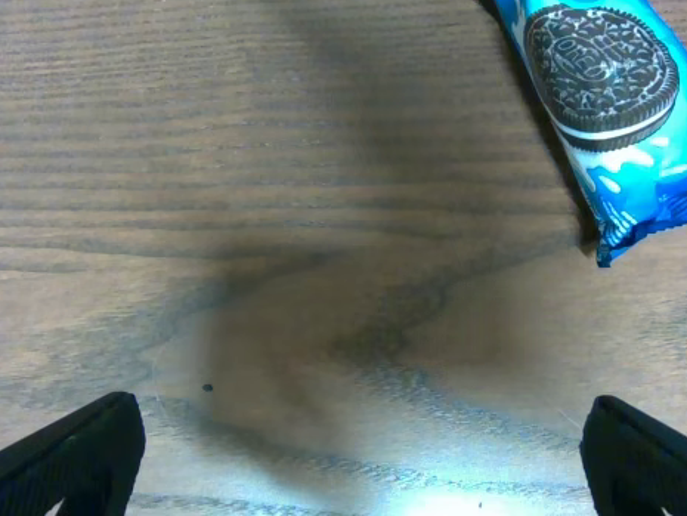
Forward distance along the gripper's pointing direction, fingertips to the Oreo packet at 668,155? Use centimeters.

around 5.6 cm

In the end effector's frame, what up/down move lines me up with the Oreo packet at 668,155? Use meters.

up: 0.039 m

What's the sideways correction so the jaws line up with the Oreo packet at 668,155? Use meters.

right: 0.084 m

